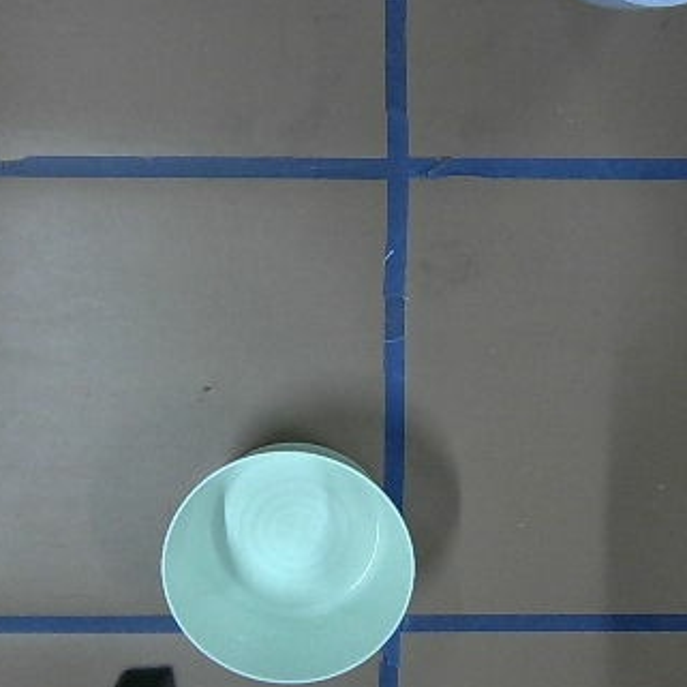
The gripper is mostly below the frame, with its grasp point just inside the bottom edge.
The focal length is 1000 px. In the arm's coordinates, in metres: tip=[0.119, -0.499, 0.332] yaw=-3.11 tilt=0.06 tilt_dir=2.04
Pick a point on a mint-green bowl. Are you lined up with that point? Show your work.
Mint-green bowl: at (289, 555)
Spot straight below the gripper: (409, 332)
Gap right in the picture ≈ -0.065 m
Gap up in the picture ≈ -0.117 m
Picture right, in the arm's axes = (cos(yaw), sin(yaw)) = (cos(-3.11), sin(-3.11)) = (-1.000, -0.032)
Picture up, in the arm's axes = (-sin(yaw), cos(yaw)) = (0.032, -1.000)
Move = gap right · picture right + gap up · picture up = -0.065 · (-1.000, -0.032) + (-0.117) · (0.032, -1.000) = (0.061, 0.119) m
New position = tip + move = (0.119, -0.499) + (0.061, 0.119) = (0.180, -0.380) m
Length of the move = √(0.061² + 0.119²) = 0.134 m
Lined up (within 0.02 m)? 0.134 ≥ 0.02, so no
